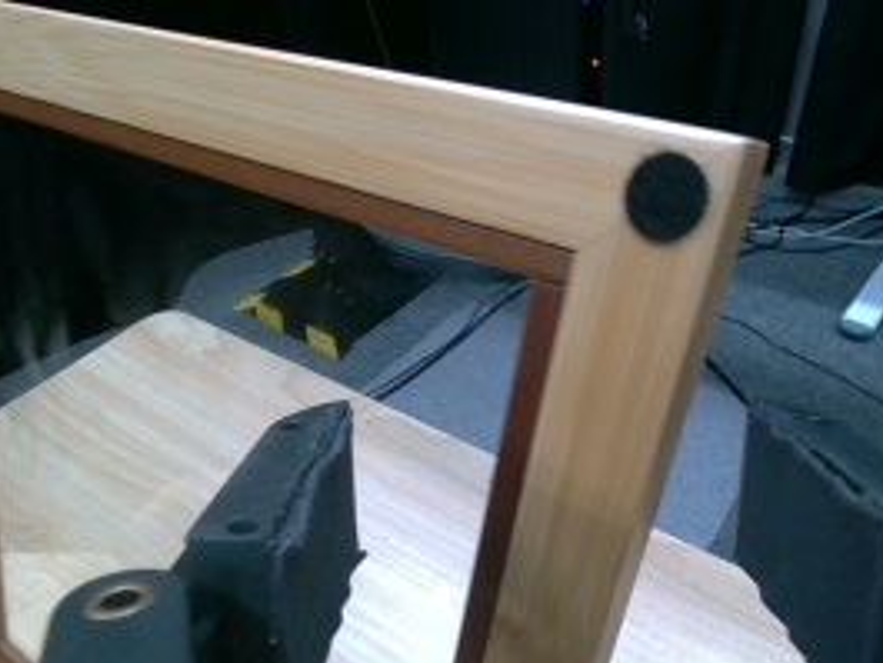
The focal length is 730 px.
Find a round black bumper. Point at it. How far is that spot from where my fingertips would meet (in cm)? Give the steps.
Where the fingertips would meet: at (542, 455), depth ~ 11.2 cm
Round black bumper: at (668, 194), depth ~ 9.3 cm
Ahead = object depth - fingertip depth = 9.3 - 11.2 = -1.9 cm
Right of the fingertips ~ 1.5 cm
Down from the fingertips ~ -3.5 cm
Distance = sqrt(ahead**2 + right**2 + down**2) = sqrt((-1.9)**2 + 1.5**2 + (-3.5)**2) = 4.3 cm
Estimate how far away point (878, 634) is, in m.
0.073
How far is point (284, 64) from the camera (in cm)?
9.5
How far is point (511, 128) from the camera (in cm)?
10.1
